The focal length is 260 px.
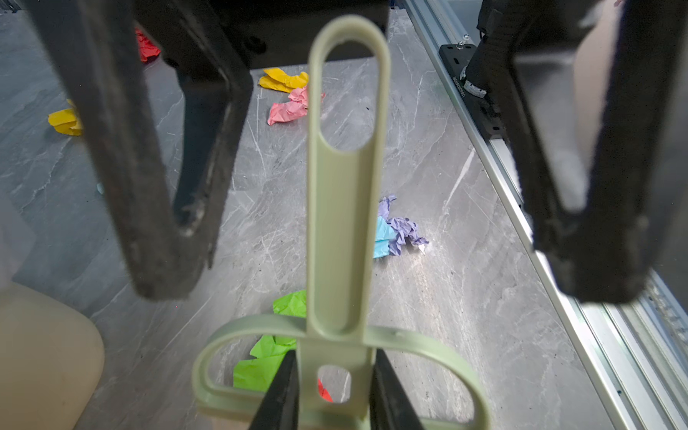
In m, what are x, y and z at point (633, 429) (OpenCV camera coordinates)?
(0.258, 0.178, 0.238)

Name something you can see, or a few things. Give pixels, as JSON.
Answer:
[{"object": "red scrap", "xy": [325, 393]}]

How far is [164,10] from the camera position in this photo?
59mm

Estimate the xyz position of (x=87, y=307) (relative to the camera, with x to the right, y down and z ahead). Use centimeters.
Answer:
(-23.9, 8.0, 23.0)

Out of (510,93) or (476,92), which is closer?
(510,93)

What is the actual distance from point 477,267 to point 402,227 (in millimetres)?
95

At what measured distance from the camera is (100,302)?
0.23 meters

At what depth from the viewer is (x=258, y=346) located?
221 millimetres

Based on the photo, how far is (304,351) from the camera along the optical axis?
0.08m

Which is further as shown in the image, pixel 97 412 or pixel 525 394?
pixel 525 394

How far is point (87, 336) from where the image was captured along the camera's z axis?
19.8cm

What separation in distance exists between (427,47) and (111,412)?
61.4cm

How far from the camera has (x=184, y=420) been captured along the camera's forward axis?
0.666ft

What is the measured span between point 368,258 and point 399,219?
0.22 metres

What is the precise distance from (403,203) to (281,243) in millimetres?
152

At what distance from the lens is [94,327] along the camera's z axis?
0.21 metres

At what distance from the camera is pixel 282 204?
0.30 metres

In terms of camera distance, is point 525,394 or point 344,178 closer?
point 344,178
